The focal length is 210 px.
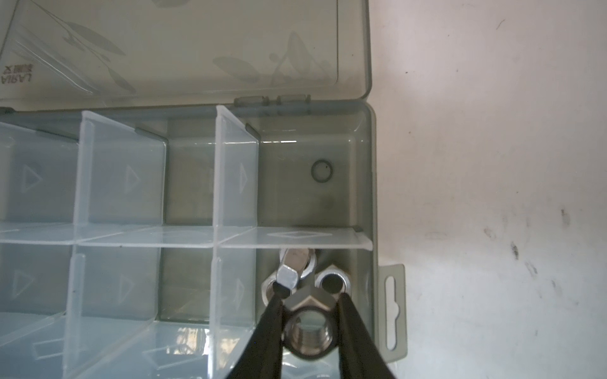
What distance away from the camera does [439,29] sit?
0.16 meters

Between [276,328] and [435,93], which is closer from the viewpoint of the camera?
[276,328]

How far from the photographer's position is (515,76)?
0.15 meters

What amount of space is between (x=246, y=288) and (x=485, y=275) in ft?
0.51

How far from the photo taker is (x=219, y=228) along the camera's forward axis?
0.11 m

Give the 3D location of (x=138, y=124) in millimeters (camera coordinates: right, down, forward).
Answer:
(-104, -37, 132)

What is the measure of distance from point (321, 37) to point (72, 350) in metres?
0.23

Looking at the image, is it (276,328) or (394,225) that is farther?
(394,225)

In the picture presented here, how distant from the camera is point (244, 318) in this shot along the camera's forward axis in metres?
0.13

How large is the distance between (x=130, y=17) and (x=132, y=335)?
0.23 metres

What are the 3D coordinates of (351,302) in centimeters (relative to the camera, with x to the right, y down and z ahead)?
(1.9, 4.5, 8.9)

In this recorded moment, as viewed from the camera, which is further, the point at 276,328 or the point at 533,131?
the point at 533,131

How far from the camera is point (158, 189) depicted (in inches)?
5.97

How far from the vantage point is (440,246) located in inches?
5.64

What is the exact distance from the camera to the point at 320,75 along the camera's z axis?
0.521 ft

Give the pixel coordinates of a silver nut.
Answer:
(310, 328)

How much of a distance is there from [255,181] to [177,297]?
0.10 meters

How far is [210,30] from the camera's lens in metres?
0.17
